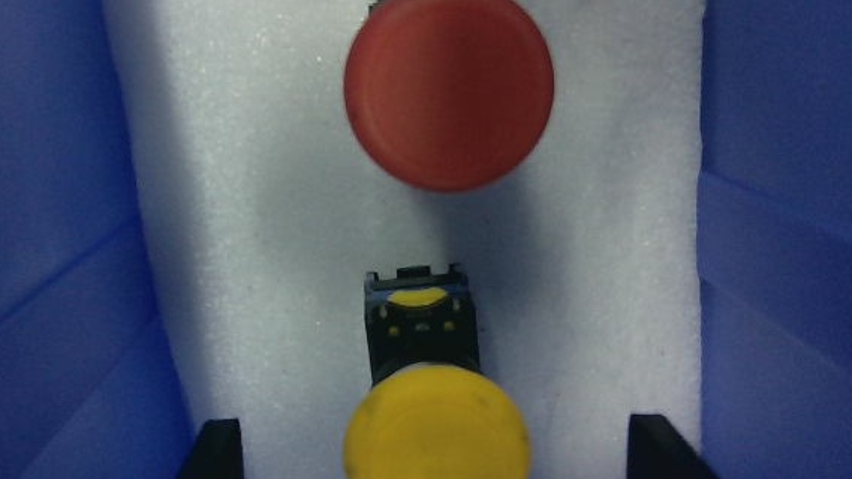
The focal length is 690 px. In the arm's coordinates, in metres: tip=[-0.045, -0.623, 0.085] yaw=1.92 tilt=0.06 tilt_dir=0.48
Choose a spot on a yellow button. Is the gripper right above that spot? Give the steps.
Yellow button: pixel (434, 452)
Going straight down, the gripper lands at: (430, 441)
Error right in the picture ~ -0.001 m
Error up in the picture ~ 0.010 m
Picture right, in the arm's axes = (cos(yaw), sin(yaw)) = (cos(1.92), sin(1.92)) = (-0.342, 0.940)
Picture up, in the arm's axes = (-sin(yaw), cos(yaw)) = (-0.940, -0.342)
Move = error right * picture right + error up * picture up = -0.001 * (-0.342, 0.940) + 0.010 * (-0.940, -0.342) = (-0.009, -0.004) m
Target = tip + move = (-0.045, -0.623) + (-0.009, -0.004) = (-0.054, -0.627) m
Length of the move = sqrt((-0.009)**2 + (-0.004)**2) = 0.010 m
Lined up (within 0.02 m)? 0.010 < 0.02, so yes
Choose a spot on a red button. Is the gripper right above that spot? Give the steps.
Red button: pixel (446, 104)
Going straight down, the gripper lands at: (430, 441)
Error right in the picture ~ 0.002 m
Error up in the picture ~ 0.079 m
Picture right, in the arm's axes = (cos(yaw), sin(yaw)) = (cos(1.92), sin(1.92)) = (-0.342, 0.940)
Picture up, in the arm's axes = (-sin(yaw), cos(yaw)) = (-0.940, -0.342)
Move = error right * picture right + error up * picture up = 0.002 * (-0.342, 0.940) + 0.079 * (-0.940, -0.342) = (-0.075, -0.025) m
Target = tip + move = (-0.045, -0.623) + (-0.075, -0.025) = (-0.120, -0.648) m
Length of the move = sqrt((-0.075)**2 + (-0.025)**2) = 0.079 m
Lined up (within 0.02 m)? 0.079 >= 0.02, so no
